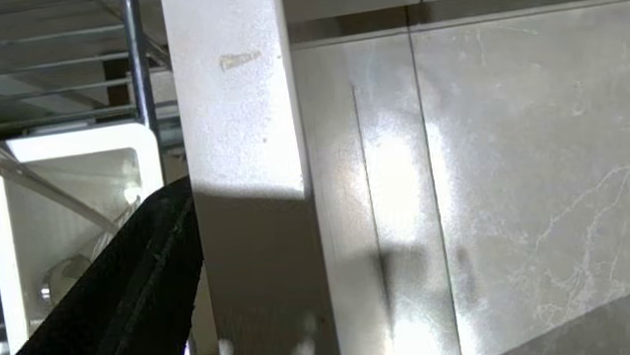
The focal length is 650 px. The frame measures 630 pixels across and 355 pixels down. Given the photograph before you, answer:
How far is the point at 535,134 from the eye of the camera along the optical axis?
0.856 meters

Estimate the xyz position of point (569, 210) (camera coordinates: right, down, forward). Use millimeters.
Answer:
(346, 44, 848)

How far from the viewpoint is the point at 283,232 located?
0.128 metres

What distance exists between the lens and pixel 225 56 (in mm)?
131

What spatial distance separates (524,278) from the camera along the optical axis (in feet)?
2.793

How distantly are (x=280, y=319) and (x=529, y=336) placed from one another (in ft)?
2.646

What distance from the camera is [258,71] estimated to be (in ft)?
0.426

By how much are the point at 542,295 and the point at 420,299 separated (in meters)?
0.169

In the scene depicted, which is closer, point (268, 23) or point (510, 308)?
point (268, 23)

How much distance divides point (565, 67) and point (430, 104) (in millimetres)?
191

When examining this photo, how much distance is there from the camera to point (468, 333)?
0.855 meters

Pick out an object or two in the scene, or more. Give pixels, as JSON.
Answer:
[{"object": "white utensil box", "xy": [76, 184]}]

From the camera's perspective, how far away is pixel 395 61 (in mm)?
879

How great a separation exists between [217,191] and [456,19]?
798 millimetres

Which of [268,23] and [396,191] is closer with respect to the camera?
[268,23]

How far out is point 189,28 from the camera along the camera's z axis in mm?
133

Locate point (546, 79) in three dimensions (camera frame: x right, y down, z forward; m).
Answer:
(0.312, -0.134, 0.856)
